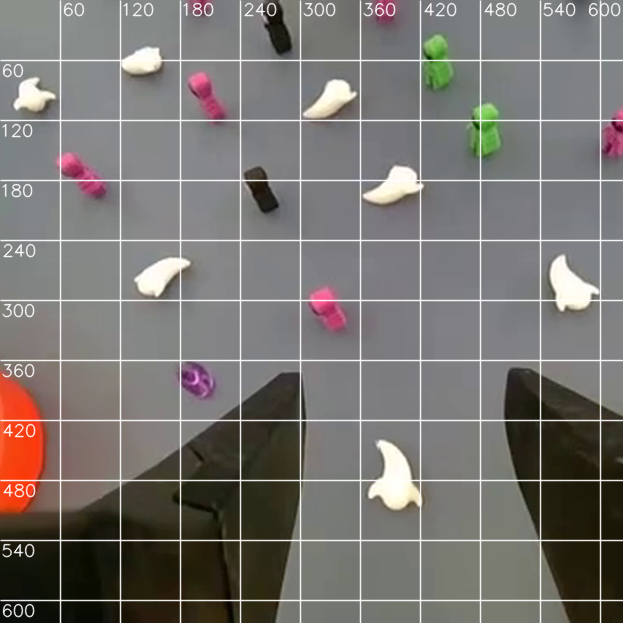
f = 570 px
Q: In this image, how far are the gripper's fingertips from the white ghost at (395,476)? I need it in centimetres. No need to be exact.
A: Something like 17 cm.
